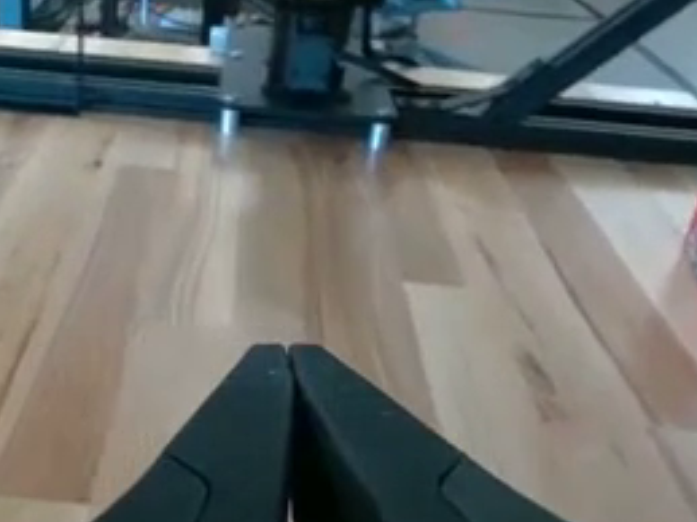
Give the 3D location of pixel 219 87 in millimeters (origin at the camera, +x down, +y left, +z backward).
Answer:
(-130, 98, -644)

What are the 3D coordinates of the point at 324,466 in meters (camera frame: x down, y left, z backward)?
(0.019, 0.003, -0.083)

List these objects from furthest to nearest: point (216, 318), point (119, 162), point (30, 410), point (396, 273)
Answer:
point (119, 162)
point (396, 273)
point (216, 318)
point (30, 410)

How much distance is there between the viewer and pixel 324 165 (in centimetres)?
59.1

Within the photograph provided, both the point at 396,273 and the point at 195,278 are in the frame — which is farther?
the point at 396,273

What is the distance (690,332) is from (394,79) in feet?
0.974

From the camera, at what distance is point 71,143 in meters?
0.565

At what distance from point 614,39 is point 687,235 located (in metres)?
0.157

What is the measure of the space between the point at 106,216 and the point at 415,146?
0.250 metres

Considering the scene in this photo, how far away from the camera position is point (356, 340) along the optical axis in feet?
1.363

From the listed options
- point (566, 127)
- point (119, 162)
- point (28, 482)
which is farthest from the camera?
point (566, 127)

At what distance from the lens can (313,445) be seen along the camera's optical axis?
0.085 m

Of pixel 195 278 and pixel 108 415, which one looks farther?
pixel 195 278

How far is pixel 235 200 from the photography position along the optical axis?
20.72 inches

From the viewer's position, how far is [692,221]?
54.8cm

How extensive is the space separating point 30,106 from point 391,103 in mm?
262

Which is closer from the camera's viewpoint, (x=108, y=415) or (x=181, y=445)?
(x=181, y=445)

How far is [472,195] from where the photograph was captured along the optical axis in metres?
0.583

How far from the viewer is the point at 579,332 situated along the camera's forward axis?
1.489 feet

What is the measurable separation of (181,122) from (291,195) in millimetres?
132

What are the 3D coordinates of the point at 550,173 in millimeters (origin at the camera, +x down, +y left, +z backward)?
(-61, -136, -629)

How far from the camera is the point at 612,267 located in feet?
1.700

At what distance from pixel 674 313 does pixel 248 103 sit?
0.307m
